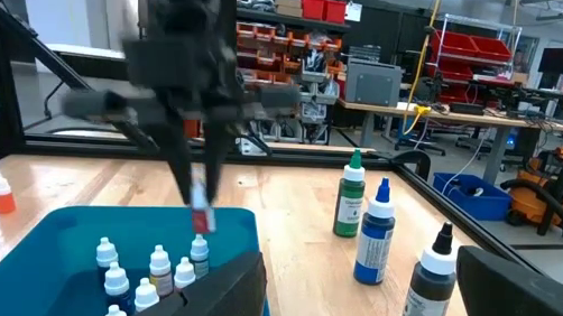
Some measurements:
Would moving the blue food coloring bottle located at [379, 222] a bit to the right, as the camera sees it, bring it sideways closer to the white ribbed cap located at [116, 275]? no
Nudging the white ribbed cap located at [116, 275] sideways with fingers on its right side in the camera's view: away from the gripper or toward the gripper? away from the gripper
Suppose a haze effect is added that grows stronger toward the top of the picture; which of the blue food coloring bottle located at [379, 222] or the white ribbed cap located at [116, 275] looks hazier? the blue food coloring bottle
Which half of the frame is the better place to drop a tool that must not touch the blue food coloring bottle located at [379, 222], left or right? left
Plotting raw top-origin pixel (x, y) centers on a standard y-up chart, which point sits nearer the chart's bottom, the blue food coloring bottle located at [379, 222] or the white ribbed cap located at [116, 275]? the blue food coloring bottle
